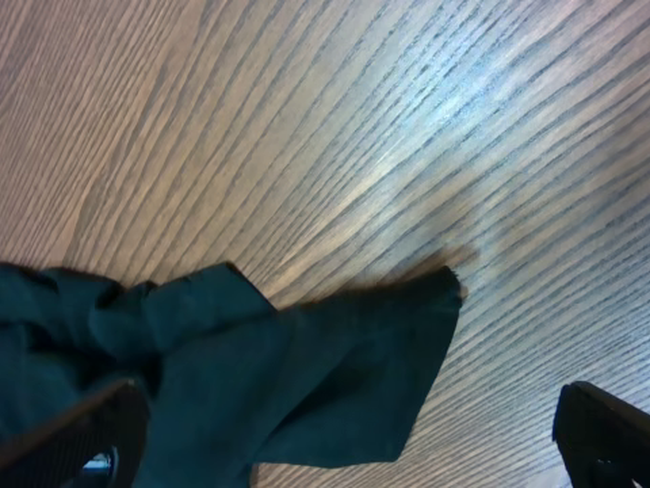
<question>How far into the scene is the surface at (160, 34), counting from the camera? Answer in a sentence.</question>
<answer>The surface at (160, 34) lies at roughly 23 centimetres from the camera.</answer>
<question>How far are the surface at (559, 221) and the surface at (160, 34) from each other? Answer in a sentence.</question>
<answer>From the surface at (559, 221) to the surface at (160, 34) it is 21 centimetres.</answer>
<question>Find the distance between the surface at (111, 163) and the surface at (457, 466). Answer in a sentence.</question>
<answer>Going straight from the surface at (111, 163) to the surface at (457, 466) covers 26 centimetres.</answer>
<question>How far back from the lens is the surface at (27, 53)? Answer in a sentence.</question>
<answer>The z-distance from the camera to the surface at (27, 53) is 28 centimetres.</answer>
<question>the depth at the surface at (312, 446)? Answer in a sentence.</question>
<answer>The distance from the camera to the surface at (312, 446) is 24 centimetres.</answer>
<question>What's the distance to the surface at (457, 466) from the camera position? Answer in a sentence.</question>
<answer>By my estimate, the surface at (457, 466) is 22 centimetres from the camera.</answer>
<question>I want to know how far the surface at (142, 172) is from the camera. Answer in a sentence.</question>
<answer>In this image, the depth of the surface at (142, 172) is roughly 26 centimetres.</answer>
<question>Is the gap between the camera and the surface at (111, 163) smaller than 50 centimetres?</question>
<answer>yes</answer>
